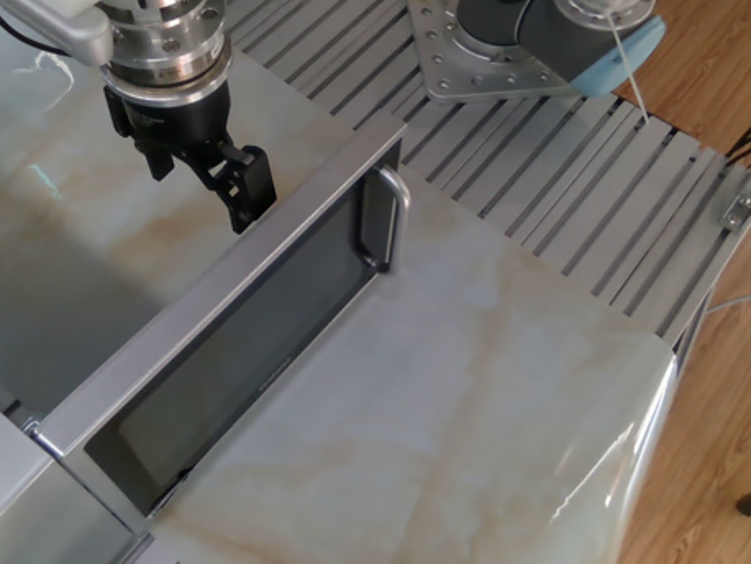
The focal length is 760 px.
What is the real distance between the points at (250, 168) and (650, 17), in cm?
54.5
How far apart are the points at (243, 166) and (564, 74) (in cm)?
52.3
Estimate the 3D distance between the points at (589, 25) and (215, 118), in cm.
49.4
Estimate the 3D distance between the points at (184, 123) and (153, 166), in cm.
13.7
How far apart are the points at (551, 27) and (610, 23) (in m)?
0.07
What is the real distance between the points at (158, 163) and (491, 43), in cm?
53.6
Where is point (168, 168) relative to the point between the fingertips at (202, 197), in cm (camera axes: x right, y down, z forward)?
-3.2, -2.7, 1.1
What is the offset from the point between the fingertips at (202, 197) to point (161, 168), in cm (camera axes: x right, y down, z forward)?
-3.6, -2.6, 0.3
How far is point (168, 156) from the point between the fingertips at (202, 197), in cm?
4.7
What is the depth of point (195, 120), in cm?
52.0
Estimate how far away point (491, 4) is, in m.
0.94
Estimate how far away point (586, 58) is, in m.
0.87
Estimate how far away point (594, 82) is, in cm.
87.7
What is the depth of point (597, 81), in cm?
87.3
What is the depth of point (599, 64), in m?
0.86
